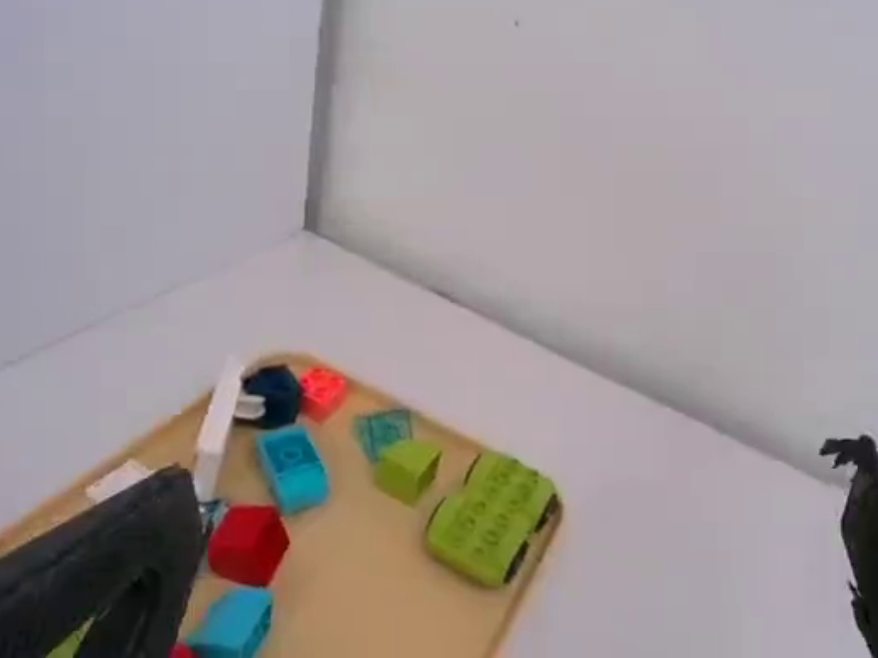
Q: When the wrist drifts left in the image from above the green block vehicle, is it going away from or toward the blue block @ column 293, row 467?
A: toward
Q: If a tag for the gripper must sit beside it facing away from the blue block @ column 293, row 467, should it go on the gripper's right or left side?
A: right
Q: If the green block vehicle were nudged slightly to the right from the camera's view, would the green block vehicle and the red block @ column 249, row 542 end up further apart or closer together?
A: further apart
